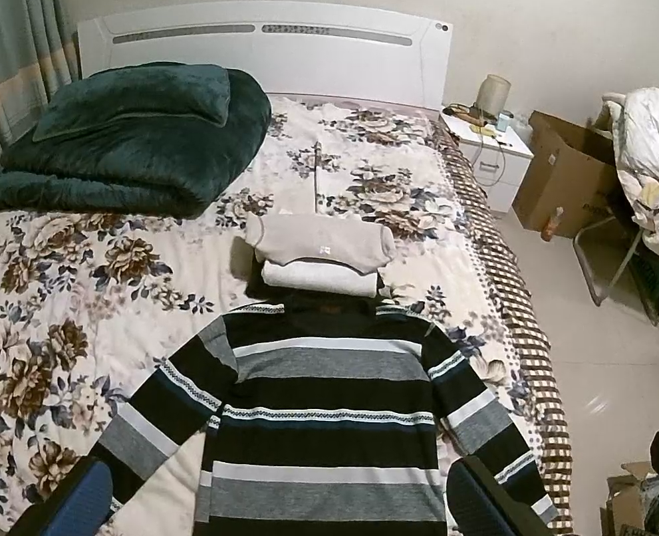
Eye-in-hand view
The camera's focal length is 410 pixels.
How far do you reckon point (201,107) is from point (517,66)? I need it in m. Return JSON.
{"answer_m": 1.61}
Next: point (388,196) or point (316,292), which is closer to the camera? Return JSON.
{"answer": "point (316,292)"}
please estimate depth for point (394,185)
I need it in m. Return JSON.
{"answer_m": 1.32}
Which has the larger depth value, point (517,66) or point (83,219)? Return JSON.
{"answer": "point (517,66)"}
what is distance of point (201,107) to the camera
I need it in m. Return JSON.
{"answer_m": 1.24}
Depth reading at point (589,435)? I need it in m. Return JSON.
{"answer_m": 1.29}
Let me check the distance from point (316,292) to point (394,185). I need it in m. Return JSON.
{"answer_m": 0.58}
